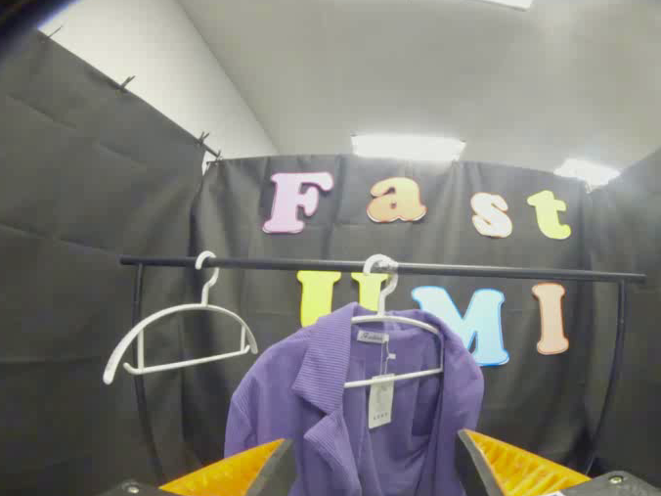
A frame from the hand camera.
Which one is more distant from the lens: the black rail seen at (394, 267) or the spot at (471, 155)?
the spot at (471, 155)
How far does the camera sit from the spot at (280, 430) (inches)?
roughly 11.6 inches
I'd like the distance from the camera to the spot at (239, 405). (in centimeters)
roughly 29.7 centimeters
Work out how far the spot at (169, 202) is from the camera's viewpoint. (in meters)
roughly 1.244 meters
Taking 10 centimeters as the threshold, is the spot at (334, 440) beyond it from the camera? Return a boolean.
true
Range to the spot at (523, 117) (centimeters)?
roughly 236.4 centimeters
